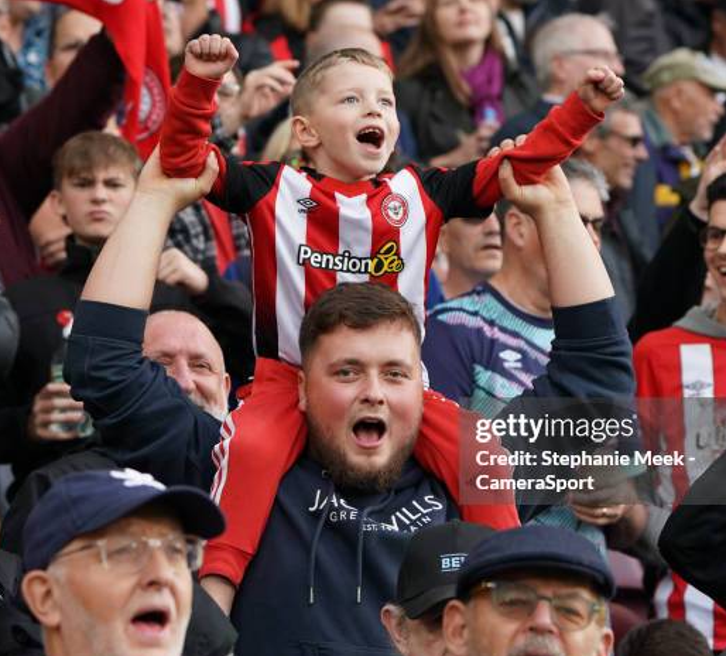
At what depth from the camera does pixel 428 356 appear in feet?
48.0

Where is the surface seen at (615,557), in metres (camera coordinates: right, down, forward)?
(0.95, 0.86, 16.26)

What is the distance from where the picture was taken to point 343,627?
452 inches

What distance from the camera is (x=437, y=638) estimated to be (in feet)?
34.8

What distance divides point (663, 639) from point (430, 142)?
26.6ft

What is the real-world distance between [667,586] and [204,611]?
5.22m

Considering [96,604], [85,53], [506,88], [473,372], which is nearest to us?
[96,604]

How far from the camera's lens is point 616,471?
1253 cm

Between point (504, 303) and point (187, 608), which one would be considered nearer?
point (187, 608)

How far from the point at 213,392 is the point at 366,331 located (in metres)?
2.51

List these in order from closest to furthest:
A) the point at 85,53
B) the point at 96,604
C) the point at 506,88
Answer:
1. the point at 96,604
2. the point at 85,53
3. the point at 506,88

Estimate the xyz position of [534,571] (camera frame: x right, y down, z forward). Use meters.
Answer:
(0.39, 0.55, 9.72)

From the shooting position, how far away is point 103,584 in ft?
29.7

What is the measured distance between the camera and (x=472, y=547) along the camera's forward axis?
1077 centimetres

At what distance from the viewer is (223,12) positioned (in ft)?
78.6

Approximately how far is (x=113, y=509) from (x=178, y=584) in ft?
0.79

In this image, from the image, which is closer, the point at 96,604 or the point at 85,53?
the point at 96,604

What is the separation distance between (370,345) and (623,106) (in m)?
8.84

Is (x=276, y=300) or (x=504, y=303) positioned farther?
(x=504, y=303)

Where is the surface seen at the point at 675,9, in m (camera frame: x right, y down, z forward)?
(2.06, -2.10, 28.41)

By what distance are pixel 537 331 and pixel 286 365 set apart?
2.63 meters

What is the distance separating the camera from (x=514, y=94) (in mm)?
23401

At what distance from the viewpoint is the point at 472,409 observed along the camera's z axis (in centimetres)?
1378
